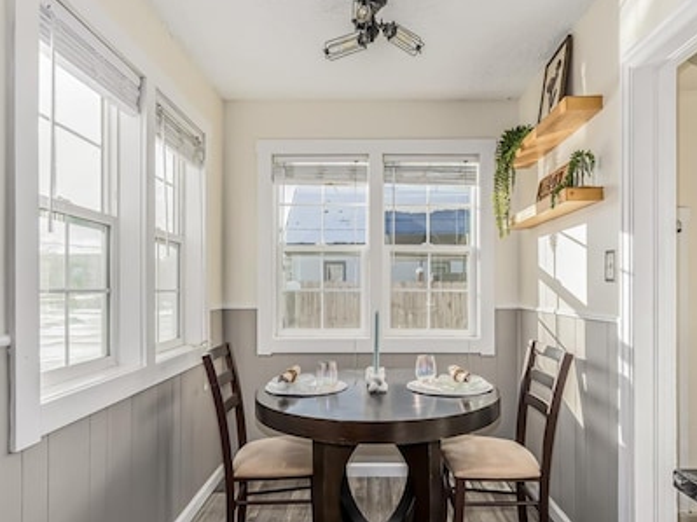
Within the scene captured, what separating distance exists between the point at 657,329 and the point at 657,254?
11.4 inches

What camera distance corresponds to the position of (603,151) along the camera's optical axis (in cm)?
230

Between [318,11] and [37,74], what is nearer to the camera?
[37,74]

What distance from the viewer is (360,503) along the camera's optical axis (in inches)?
122

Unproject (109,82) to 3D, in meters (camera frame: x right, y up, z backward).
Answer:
(-0.92, 0.68, -2.12)

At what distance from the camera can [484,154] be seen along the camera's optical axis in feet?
11.8

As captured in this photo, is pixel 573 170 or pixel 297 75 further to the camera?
pixel 297 75

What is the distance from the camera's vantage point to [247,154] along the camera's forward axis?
12.2ft

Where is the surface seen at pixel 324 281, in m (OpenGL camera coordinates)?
(-0.16, -0.15, -3.72)

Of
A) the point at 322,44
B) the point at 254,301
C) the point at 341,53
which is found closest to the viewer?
the point at 341,53

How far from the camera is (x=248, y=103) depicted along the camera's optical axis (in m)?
3.72

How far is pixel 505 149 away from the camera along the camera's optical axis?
3.25 m

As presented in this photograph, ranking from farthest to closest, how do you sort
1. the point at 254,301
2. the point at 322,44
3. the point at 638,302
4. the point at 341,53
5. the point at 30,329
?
the point at 254,301 > the point at 322,44 > the point at 341,53 > the point at 638,302 > the point at 30,329

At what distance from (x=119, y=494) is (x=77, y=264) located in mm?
914

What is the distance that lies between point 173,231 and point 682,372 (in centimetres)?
301

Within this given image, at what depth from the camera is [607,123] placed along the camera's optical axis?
7.46 feet

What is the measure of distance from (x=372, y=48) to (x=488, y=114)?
44.8 inches

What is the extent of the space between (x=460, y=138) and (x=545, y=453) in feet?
7.05

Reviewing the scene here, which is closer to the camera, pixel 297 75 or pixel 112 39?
pixel 112 39

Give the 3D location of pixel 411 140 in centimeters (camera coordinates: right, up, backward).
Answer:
(43, 81, -362)

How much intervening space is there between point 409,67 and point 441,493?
2268 millimetres

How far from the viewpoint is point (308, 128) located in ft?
12.1

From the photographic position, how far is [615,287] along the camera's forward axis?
7.07 feet
